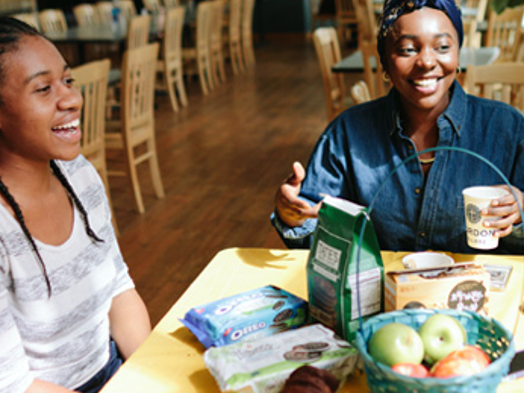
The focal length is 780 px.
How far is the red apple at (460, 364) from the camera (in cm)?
100.7
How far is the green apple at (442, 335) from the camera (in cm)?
105.7
